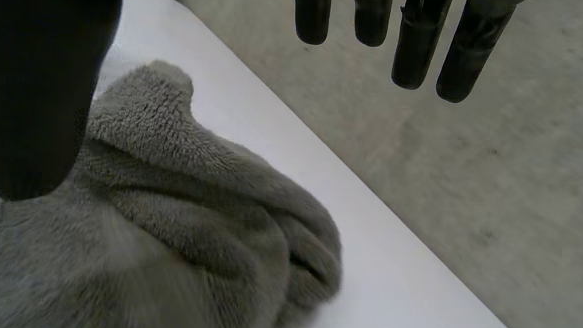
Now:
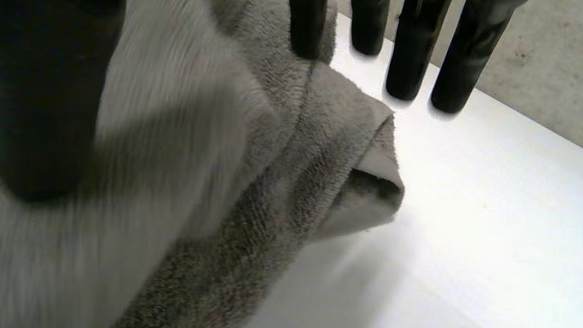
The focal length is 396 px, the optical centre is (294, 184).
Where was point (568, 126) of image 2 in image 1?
[523, 326]
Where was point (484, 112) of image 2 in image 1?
[435, 293]
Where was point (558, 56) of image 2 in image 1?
[525, 247]
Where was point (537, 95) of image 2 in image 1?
[496, 281]
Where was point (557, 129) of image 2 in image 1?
[511, 325]
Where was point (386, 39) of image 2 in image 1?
[349, 171]
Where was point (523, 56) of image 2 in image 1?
[488, 235]
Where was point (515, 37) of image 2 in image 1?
[483, 213]
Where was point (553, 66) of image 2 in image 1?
[518, 256]
